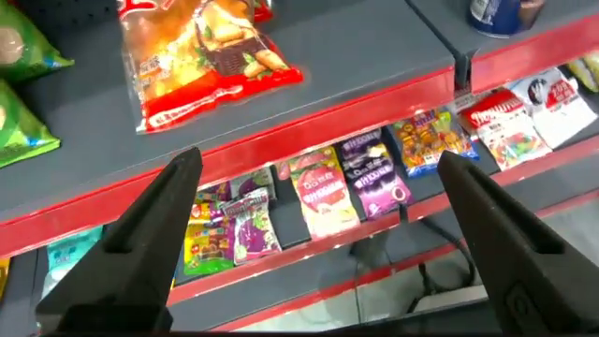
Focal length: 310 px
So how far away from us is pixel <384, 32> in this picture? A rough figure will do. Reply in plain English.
336mm.
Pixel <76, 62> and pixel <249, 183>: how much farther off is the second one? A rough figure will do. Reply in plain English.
Estimated 309mm.
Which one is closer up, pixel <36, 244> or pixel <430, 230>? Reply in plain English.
Pixel <36, 244> is closer.
